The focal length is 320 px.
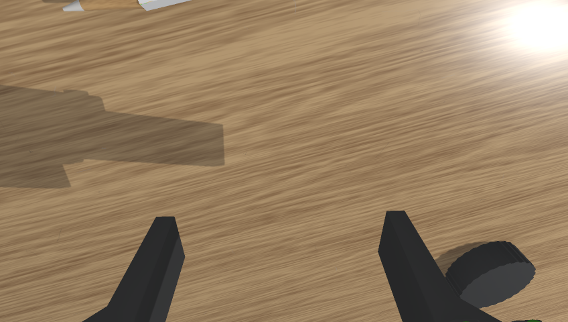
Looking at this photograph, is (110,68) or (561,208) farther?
(561,208)

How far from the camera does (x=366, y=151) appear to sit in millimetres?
154

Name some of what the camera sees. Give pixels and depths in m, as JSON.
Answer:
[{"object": "cap", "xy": [489, 274], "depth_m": 0.209}]

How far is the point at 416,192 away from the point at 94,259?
0.176 metres

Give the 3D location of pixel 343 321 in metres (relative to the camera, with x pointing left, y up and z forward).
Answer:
(-0.047, -0.126, 0.250)

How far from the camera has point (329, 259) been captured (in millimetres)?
199

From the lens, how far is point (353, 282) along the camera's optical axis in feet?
0.719

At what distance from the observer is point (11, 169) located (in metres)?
0.127

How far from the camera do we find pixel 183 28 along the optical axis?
0.108 m

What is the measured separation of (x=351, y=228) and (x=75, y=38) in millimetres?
156

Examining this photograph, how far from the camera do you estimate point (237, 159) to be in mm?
143

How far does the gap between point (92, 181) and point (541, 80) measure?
0.679ft

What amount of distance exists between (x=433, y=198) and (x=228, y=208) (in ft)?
0.382

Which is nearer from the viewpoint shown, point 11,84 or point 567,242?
point 11,84

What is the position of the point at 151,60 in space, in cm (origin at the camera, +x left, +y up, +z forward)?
(4.7, 3.5, 11.3)

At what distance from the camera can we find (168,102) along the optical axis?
0.402 feet

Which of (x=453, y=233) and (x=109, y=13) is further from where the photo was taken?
(x=453, y=233)

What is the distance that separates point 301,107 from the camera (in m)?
0.134
